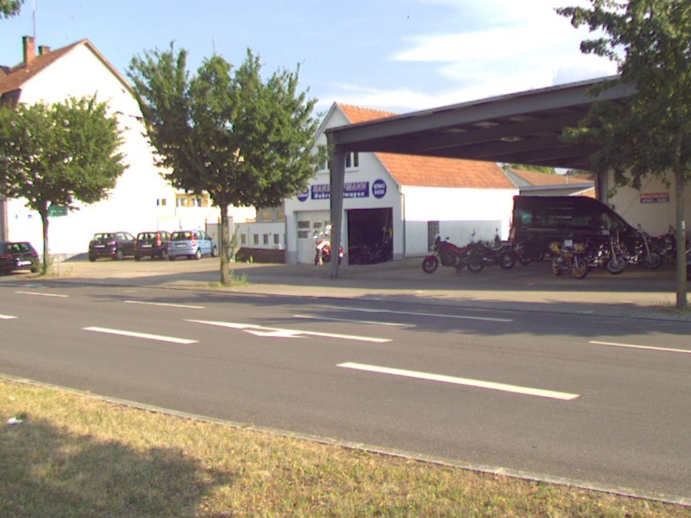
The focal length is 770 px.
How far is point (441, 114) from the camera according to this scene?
22181 millimetres

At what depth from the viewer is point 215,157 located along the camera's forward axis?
75.0 ft

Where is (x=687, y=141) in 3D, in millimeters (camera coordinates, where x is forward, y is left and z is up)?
(13570, -6151, 2056)

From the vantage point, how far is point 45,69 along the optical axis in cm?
4268

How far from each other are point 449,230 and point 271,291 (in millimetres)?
18777

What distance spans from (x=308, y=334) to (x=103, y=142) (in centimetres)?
2166

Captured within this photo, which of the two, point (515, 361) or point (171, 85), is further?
point (171, 85)

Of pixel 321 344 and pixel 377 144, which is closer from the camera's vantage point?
pixel 321 344

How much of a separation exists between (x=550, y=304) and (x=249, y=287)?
405 inches

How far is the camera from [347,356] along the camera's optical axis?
975 centimetres

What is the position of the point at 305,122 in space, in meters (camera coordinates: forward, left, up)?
(23.73, 1.22, 4.09)

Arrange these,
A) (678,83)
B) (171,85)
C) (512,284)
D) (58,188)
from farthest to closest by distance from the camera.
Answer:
(58,188)
(171,85)
(512,284)
(678,83)

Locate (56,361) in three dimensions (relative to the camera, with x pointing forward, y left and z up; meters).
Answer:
(9.67, 3.56, -1.22)

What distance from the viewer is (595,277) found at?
76.2 ft

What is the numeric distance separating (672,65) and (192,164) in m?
14.3

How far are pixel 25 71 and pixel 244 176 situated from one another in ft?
95.6

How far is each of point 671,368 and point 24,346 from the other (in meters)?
8.65

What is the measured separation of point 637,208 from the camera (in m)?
38.5

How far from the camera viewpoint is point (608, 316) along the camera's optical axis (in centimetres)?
1408

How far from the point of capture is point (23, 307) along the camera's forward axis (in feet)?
60.6

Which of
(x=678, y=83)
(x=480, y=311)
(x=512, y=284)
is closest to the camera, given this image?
(x=678, y=83)

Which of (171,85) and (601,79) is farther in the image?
(171,85)

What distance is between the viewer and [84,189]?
30.4 meters
